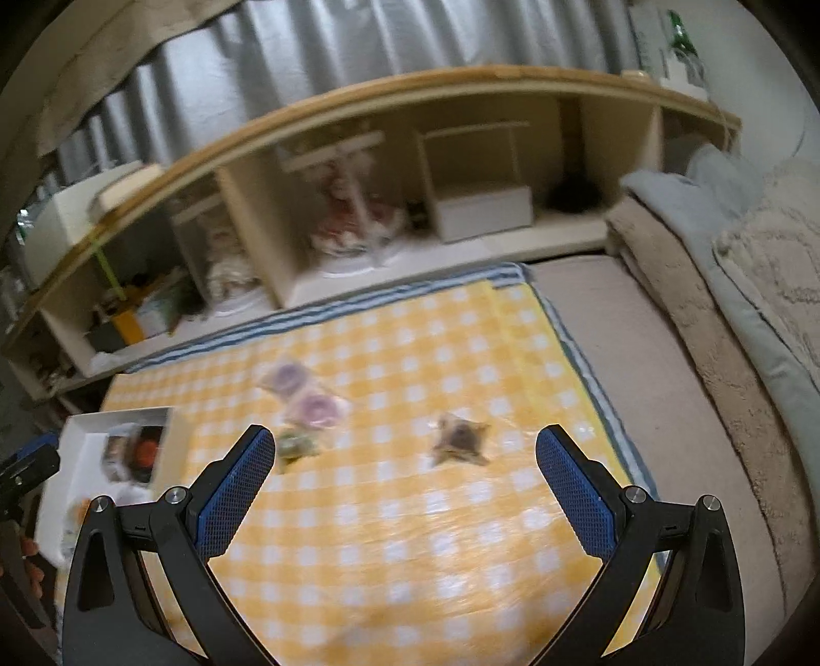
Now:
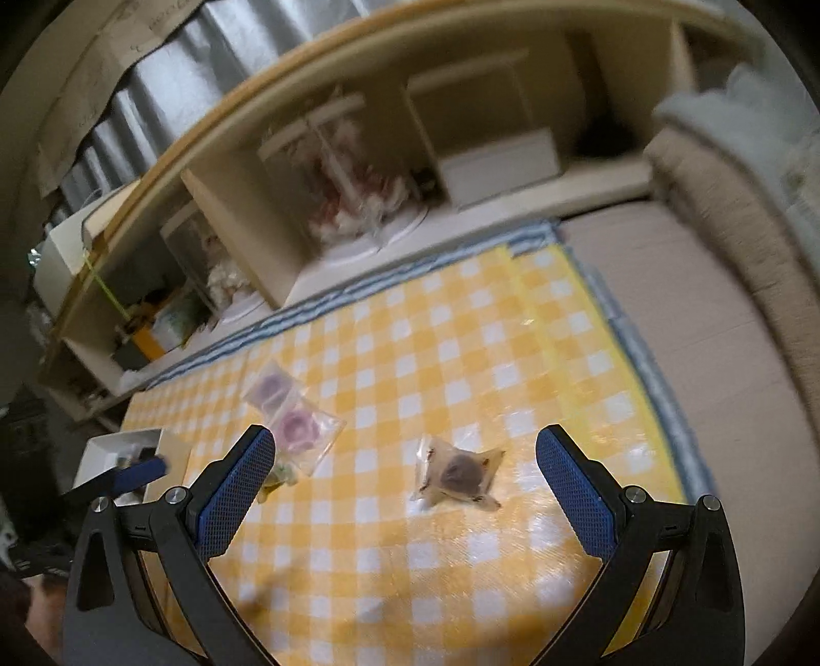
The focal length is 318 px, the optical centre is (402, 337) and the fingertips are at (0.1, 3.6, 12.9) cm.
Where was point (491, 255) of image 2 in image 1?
[476, 286]
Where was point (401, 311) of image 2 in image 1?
[404, 322]
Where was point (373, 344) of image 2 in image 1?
[382, 346]
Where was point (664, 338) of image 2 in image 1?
[602, 357]
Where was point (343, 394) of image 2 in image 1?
[357, 383]
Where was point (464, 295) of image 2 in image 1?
[455, 315]
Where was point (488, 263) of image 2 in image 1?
[474, 292]
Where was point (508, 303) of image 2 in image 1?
[489, 323]
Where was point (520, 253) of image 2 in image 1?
[499, 287]
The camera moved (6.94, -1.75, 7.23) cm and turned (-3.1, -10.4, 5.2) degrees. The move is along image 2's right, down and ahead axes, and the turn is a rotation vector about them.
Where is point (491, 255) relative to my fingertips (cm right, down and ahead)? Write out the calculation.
Match in image 1: (476, 286)
Lens distortion: small
Without the rotation = (476, 286) rotated by (3.1, 10.4, -5.2) degrees = (535, 255)
Disparity in x = 535 − 491 = 44 px
Pixels from centre = 535 − 402 = 133 px
Depth = (focal length × move right − pixels from centre × move ahead) / disparity = (318 × 6.94 − 133 × 7.23) / 44 = (2206.92 − 961.59) / 44 = 1245.33 / 44 = 28.3 cm
Right of the camera ≈ 8.3 cm
Down from the camera ≈ -7.8 cm
From the fingertips = (right, down, depth) − fingertips = (8.3, -7.8, 28.3) − (0.1, 3.6, 12.9) = (8.2, -11.4, 15.4) cm
Between the fingers? no
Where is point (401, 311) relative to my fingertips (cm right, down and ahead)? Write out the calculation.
Match in image 1: (404, 322)
Lens distortion: small
Without the rotation = (404, 322) rotated by (3.1, 10.4, -5.2) degrees = (460, 301)
Disparity in x = 460 − 401 = 59 px
Pixels from centre = 460 − 402 = 58 px
Depth = (focal length × move right − pixels from centre × move ahead) / disparity = (318 × 6.94 − 58 × 7.23) / 59 = (2206.92 − 419.34) / 59 = 1787.58 / 59 = 30.3 cm
Right of the camera = (x − centre x) × depth / focal length = (401 − 402) × 30.3 / 318 = -0.1 cm
Down from the camera = (y − centre y) × depth / focal length = (311 − 337) × 30.3 / 318 = -2.5 cm
From the fingertips = (right, down, depth) − fingertips = (-0.1, -2.5, 30.3) − (0.1, 3.6, 12.9) = (-0.2, -6.1, 17.4) cm
Between the fingers? no
